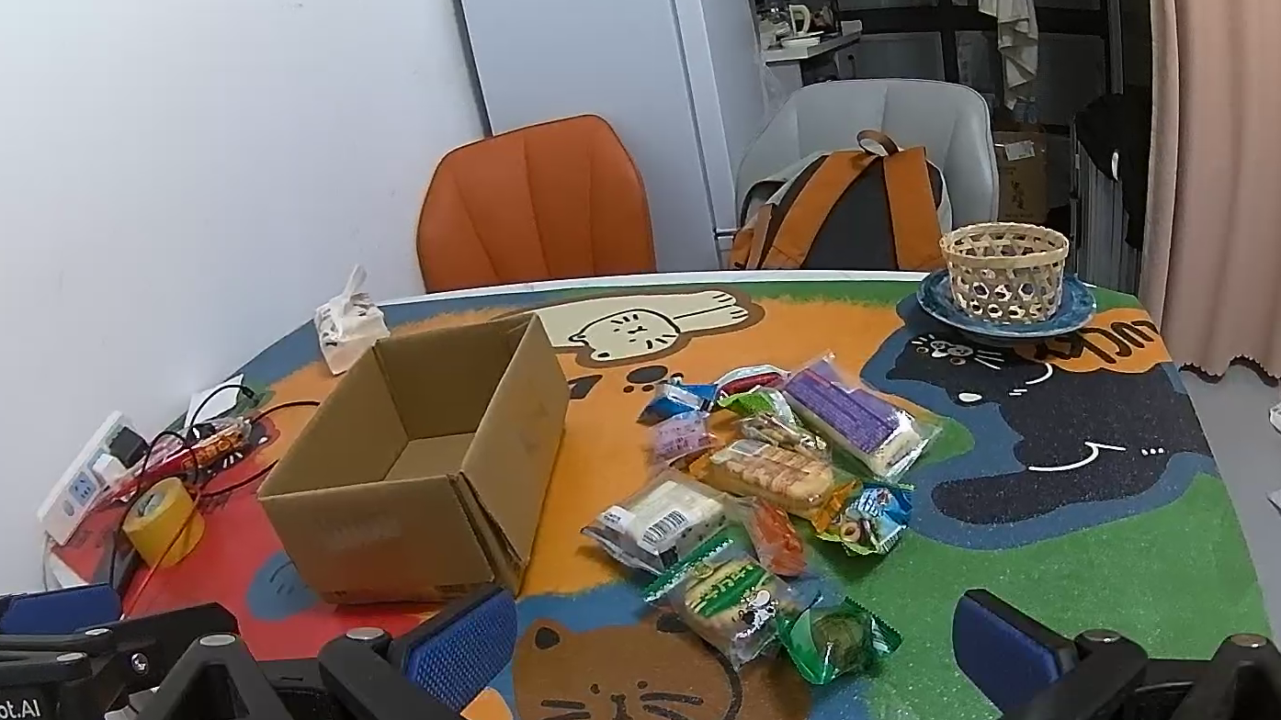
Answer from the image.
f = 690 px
[request] Distance of the green packet at column 836, row 638 relative to the purple packet at column 854, row 416? Answer in cm.
[reply] 18.7
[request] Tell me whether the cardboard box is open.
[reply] Yes, it's open.
[request] Which of the green packet at column 836, row 638 and the purple packet at column 854, row 416 is at the greater distance from the camera?
[reply] purple packet
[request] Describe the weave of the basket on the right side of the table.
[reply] It has an open lattice weave with many holes.
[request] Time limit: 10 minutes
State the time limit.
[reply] 10 minutes
[request] Could a parallel gripper set to 2 cm close around the purple packet at column 854, row 416? True or false?
[reply] False.
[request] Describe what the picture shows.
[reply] A robot's grippers face a colourful table holding an open cardboard box, a pile of packaged snacks and a woven basket on a plate, with chairs and a backpack behind it.
